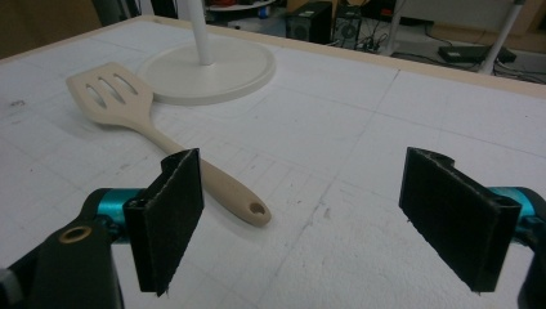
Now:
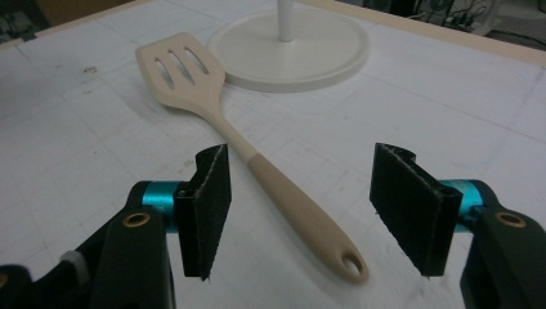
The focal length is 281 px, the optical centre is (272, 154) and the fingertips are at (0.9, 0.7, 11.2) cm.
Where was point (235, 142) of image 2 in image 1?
[166, 145]
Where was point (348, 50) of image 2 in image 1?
[257, 68]
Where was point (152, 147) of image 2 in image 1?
[89, 158]
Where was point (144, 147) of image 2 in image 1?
[81, 159]
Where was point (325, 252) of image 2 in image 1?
[237, 207]
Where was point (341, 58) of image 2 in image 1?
[252, 74]
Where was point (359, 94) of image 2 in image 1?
[268, 99]
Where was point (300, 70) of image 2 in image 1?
[218, 85]
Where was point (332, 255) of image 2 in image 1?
[243, 207]
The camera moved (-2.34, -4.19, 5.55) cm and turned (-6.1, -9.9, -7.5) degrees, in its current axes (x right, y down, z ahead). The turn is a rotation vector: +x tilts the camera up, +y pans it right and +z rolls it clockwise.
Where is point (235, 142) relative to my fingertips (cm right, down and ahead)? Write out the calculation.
Match in image 1: (166, 145)
Lens distortion: small
With the camera's turn undone = (166, 145) rotated by (6.1, 9.9, 7.5) degrees = (221, 106)
Shift in y = 106 - 142 = -36 px
Pixels from centre = 106 - 154 = -48 px
Depth = (focal length * move down - pixels from centre * move ahead) / shift = (281 * (-4.19) - (-48) * 5.55) / (-36) = (-1177.39 - (-266.4)) / (-36) = -910.99 / (-36) = 25.3 cm
Right of the camera = (x - centre x) * depth / focal length = (235 - 272) * 25.3 / 281 = -3.3 cm
Down from the camera = (y - centre y) * depth / focal length = (142 - 154) * 25.3 / 281 = -1.1 cm
From the fingertips = (right, down, depth) - fingertips = (-3.3, -1.1, 25.3) - (0.9, 0.7, 11.2) = (-4.2, -1.8, 14.1) cm
Between the fingers? no
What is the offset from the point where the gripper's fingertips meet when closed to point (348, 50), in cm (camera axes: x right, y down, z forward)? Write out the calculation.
Match in image 1: (257, 68)
Lens distortion: small
With the camera's turn undone = (257, 68) rotated by (6.1, 9.9, 7.5) degrees = (320, 35)
Shift in x = 320 - 348 = -28 px
Pixels from centre = 320 - 272 = 48 px
Depth = (focal length * move right - pixels from centre * move ahead) / shift = (281 * (-2.34) - 48 * 5.55) / (-28) = (-657.54 - 266.4) / (-28) = -923.94 / (-28) = 33.0 cm
Right of the camera = (x - centre x) * depth / focal length = (348 - 272) * 33.0 / 281 = 8.9 cm
Down from the camera = (y - centre y) * depth / focal length = (50 - 154) * 33.0 / 281 = -12.2 cm
From the fingertips = (right, down, depth) - fingertips = (8.9, -12.2, 33.0) - (0.9, 0.7, 11.2) = (8.0, -12.9, 21.8) cm
Between the fingers? no
